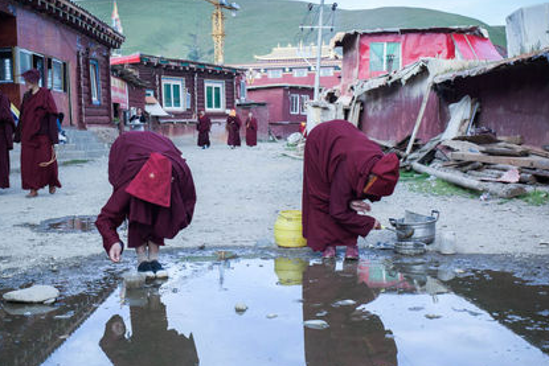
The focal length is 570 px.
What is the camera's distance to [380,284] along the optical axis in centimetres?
387

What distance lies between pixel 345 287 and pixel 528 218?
3.32 meters

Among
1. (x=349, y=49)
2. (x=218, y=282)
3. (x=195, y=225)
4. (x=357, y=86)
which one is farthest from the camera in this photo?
(x=349, y=49)

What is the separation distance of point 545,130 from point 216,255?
641 centimetres

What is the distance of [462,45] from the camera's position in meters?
23.2

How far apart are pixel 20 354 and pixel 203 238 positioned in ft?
9.26

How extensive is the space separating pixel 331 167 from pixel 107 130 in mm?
15330

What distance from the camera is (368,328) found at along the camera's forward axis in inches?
118

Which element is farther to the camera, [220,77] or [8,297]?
[220,77]

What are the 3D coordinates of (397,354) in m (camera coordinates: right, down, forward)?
(0.57, 0.80, 2.65)

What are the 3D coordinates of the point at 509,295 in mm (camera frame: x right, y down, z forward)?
(1480, 710, 3625)

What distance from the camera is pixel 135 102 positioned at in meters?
25.6

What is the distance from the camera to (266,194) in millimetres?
8398

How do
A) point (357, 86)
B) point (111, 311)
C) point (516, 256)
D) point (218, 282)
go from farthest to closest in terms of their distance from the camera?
1. point (357, 86)
2. point (516, 256)
3. point (218, 282)
4. point (111, 311)

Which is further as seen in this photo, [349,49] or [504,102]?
[349,49]

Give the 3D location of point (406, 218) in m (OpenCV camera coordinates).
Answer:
(1.12, 0.31, 4.87)

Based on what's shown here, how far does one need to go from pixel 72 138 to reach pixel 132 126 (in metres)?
11.5

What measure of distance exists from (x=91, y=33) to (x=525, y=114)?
13.4 metres

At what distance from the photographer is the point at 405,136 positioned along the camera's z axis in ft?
43.1

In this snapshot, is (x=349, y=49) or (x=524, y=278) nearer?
(x=524, y=278)

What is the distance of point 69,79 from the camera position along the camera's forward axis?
16.5 meters

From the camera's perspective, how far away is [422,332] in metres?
2.96

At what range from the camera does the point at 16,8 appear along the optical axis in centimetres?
1330
